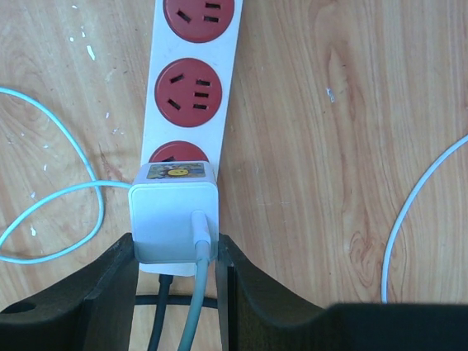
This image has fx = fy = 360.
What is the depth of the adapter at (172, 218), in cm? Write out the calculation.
True size ≈ 3.1 cm
Edges: (130, 218), (218, 218)
Apparent size = 218 - 130 = 88 px
Distance = focal length * true size / apparent size = 360 * 3.1 / 88 = 12.7 cm
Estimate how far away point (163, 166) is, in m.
0.143
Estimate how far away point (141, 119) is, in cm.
22.7
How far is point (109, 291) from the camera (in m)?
0.091
